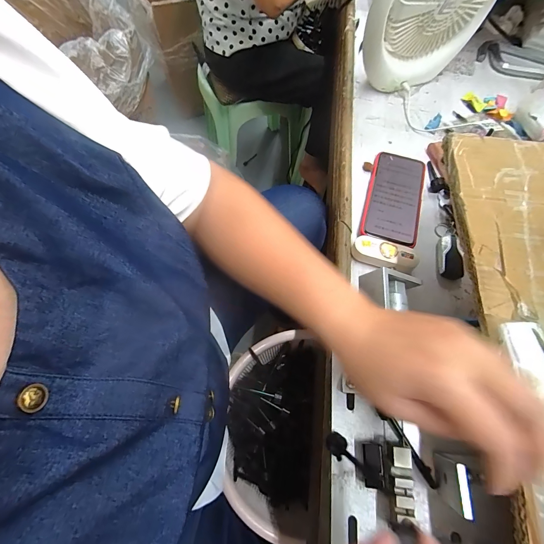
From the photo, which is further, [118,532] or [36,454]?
[118,532]

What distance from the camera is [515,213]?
0.930 ft

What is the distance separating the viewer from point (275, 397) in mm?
500

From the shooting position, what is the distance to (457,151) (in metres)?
0.307

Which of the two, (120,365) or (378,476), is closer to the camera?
(120,365)

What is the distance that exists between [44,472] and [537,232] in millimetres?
407

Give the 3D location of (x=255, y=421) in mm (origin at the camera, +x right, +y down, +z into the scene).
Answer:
(-27, 248, 491)

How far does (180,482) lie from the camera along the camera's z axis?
207 mm

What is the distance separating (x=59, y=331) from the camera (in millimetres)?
176

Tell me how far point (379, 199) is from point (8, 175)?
0.410 metres

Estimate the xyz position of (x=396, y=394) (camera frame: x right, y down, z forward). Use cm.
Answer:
(8.1, 7.9, 19.1)

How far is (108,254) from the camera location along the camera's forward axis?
0.191 metres

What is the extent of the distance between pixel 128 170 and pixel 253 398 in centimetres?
41.7

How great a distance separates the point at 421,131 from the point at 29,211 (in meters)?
0.551

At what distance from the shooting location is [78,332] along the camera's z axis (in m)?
0.183

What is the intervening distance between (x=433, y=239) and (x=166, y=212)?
366 mm

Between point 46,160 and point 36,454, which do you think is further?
point 46,160

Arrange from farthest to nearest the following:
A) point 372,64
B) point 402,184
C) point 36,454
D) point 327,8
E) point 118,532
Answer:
1. point 327,8
2. point 372,64
3. point 402,184
4. point 118,532
5. point 36,454

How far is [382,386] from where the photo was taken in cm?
19.7

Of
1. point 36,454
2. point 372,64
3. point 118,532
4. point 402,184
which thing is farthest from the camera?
point 372,64

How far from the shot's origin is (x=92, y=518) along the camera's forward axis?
0.161 m

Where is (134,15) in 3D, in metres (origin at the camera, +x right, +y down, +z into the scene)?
(-0.489, -0.914, 1.054)

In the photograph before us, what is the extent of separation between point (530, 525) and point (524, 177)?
0.295m
